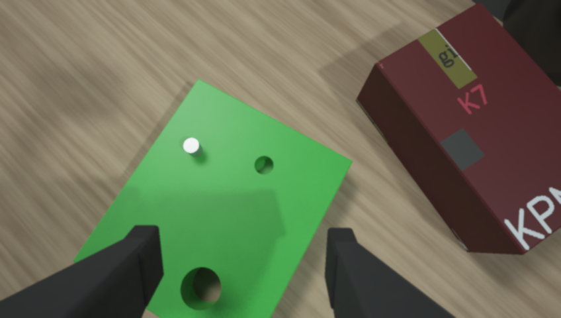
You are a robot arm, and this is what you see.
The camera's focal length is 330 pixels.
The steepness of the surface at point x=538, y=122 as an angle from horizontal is 0 deg.
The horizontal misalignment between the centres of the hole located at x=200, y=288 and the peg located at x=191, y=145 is 6.4 cm.
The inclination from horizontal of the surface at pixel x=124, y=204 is 0 deg.
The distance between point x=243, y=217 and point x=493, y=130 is 11.8 cm.
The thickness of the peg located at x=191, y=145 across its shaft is 0.7 cm.
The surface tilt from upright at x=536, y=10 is 7 deg.
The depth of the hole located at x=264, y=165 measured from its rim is 0.9 cm.
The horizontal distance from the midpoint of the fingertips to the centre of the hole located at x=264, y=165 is 4.0 cm.
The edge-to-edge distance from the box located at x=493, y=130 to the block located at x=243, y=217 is 2.9 cm.
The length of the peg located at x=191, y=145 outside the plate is 0.9 cm.
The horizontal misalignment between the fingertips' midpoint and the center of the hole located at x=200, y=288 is 2.9 cm.
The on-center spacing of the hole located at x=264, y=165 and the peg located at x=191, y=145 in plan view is 3.5 cm.
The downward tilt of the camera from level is 76 deg.
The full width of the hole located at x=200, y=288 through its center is 1.8 cm.
